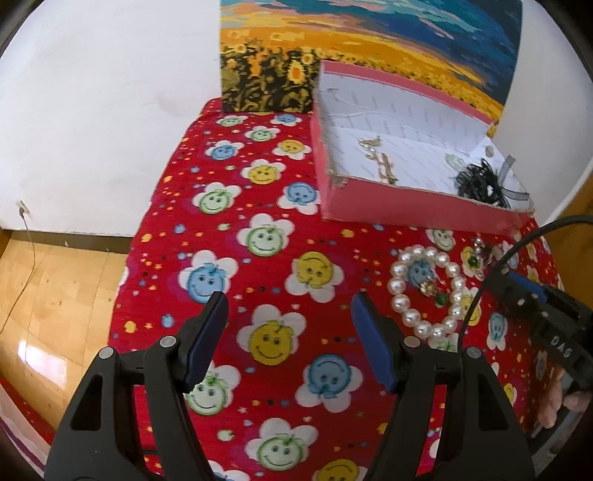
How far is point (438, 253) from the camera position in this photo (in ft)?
0.56

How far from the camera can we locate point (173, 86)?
0.29 metres

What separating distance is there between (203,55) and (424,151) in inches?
14.19

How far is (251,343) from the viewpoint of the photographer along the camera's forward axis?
0.13 m

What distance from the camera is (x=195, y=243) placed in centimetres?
16.3

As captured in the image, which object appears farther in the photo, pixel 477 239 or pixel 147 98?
pixel 147 98

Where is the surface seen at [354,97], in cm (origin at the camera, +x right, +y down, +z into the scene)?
(8.0, -17.1, 23.7)

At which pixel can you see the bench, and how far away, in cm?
(259,229), 17.4 cm

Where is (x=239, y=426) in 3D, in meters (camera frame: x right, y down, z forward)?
(-0.029, 0.111, 0.097)

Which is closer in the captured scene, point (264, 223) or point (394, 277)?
point (394, 277)

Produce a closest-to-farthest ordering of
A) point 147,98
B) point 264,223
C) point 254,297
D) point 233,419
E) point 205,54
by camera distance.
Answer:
point 233,419
point 254,297
point 264,223
point 205,54
point 147,98

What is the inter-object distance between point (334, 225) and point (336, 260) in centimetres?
3.1

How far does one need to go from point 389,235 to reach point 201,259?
0.15 meters

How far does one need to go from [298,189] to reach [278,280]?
8.7cm

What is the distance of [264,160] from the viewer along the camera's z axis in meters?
0.22

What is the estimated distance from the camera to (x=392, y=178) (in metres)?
0.21

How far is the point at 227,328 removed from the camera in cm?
13.2

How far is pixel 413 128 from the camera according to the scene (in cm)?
26.5

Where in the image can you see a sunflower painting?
[371,44]
